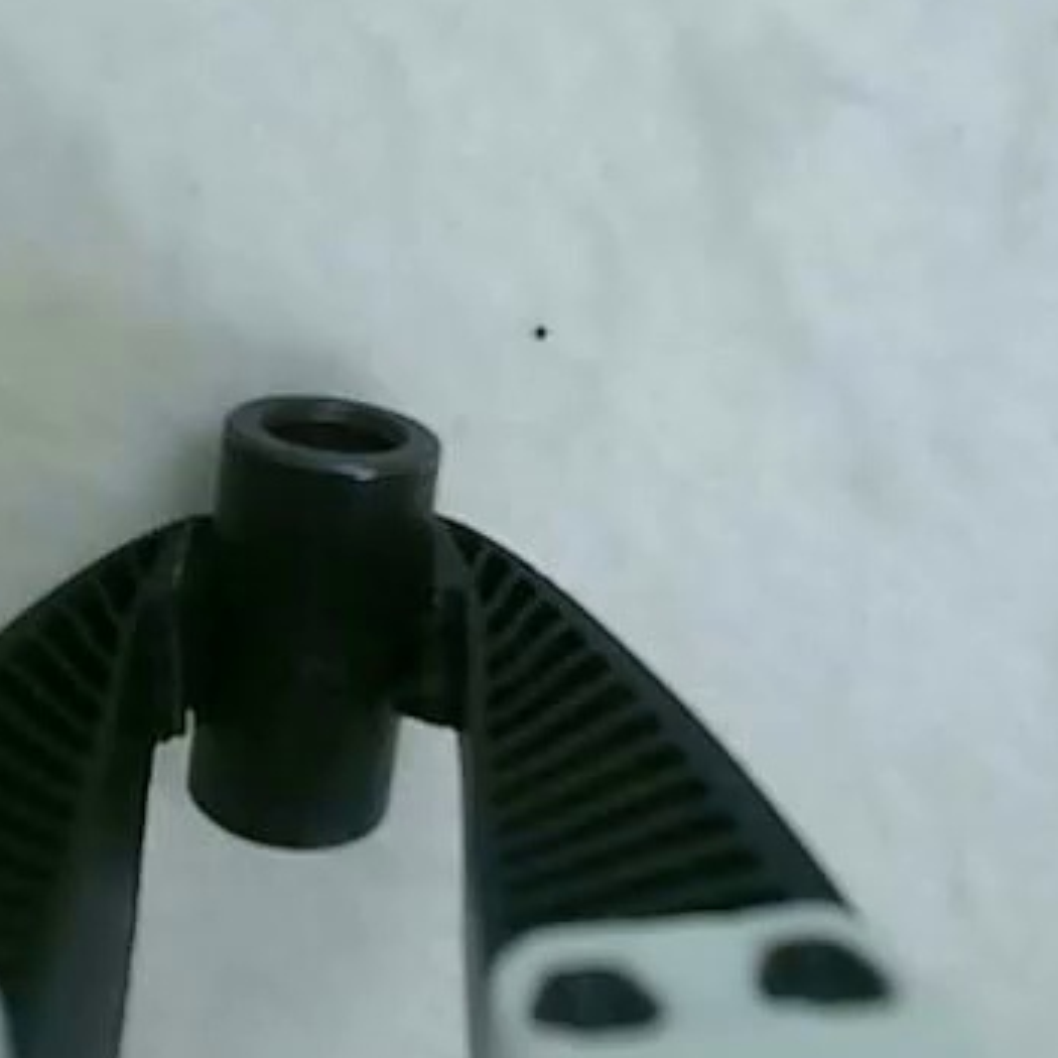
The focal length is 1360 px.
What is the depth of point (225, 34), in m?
0.110
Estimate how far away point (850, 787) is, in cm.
12.8
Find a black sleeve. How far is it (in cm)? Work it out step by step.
Pixel: (312, 699)
Endpoints: (324, 397), (324, 847)
Apparent size = 847 − 397 = 450 px
Actual size ≈ 3.8 cm
Distance = focal length × actual size ÷ apparent size = 1360 × 3.8 ÷ 450 = 11.5 cm
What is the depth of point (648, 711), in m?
0.099
